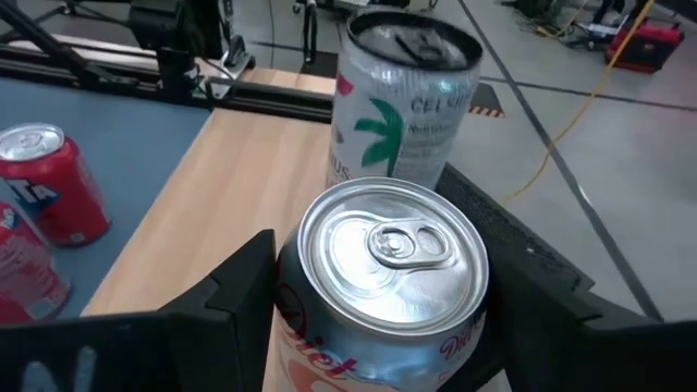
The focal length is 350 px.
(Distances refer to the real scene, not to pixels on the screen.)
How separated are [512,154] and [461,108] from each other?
2310 millimetres

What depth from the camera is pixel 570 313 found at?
2.64 inches

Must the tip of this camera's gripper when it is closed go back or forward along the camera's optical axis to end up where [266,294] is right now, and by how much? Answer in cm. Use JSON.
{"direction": "back", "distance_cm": 2.7}

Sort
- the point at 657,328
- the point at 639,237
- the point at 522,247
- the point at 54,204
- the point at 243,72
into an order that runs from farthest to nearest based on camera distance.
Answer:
the point at 639,237 → the point at 522,247 → the point at 243,72 → the point at 54,204 → the point at 657,328

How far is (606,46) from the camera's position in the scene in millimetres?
3694

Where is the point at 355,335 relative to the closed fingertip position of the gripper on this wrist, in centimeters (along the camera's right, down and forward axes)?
(-1.0, 1.4, -2.5)

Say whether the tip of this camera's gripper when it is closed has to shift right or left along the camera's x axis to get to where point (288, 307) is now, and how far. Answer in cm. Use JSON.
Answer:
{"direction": "left", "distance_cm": 2.8}

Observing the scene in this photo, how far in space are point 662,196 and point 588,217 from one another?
655 mm

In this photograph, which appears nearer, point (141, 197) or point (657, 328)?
point (657, 328)

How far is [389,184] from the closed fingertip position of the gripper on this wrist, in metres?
0.023

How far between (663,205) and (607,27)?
267.1 cm

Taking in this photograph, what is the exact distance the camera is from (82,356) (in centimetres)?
3.5

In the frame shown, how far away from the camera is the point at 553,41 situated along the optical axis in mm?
3834

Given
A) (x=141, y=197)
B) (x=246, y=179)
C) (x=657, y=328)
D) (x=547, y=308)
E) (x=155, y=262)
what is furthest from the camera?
(x=141, y=197)

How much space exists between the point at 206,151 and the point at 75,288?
0.208 m

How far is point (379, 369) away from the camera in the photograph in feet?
0.281

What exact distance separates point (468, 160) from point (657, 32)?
270.4 cm

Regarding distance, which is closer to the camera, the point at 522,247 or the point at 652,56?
the point at 522,247

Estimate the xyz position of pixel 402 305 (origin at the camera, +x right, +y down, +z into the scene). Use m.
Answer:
(0.012, 0.027, 0.089)

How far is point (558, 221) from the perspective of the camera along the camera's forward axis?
1.831 metres

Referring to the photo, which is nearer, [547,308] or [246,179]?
[547,308]

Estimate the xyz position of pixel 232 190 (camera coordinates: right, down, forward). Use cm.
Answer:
(-9.5, -0.7, 28.0)

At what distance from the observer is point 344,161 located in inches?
6.15

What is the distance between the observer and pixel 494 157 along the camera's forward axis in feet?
7.108

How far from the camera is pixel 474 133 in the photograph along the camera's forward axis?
91.62 inches

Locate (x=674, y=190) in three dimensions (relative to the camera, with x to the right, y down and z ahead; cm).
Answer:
(199.9, -5.9, 217.3)

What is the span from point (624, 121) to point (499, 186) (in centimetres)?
161.2
